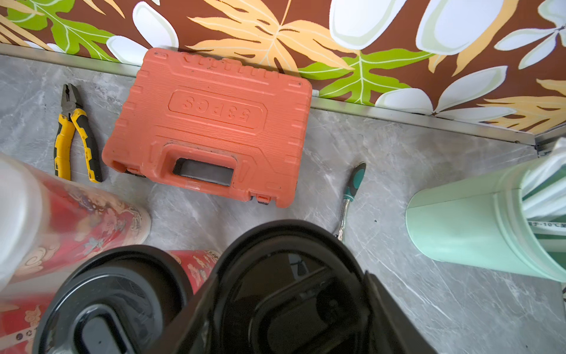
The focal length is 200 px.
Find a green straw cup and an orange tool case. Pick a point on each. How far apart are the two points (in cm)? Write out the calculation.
Green straw cup: at (466, 220), depth: about 21.5 cm
Orange tool case: at (223, 113), depth: about 28.6 cm
Difference in the image plane: about 31.3 cm
Depth difference = 28.6 - 21.5 = 7.1 cm
Straight-line distance = sqrt(difference in the image plane^2 + depth difference^2) = sqrt(31.3^2 + 7.1^2) = 32.1 cm
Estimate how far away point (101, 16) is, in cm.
30.2
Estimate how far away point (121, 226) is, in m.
0.23
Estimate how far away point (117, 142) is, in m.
0.27
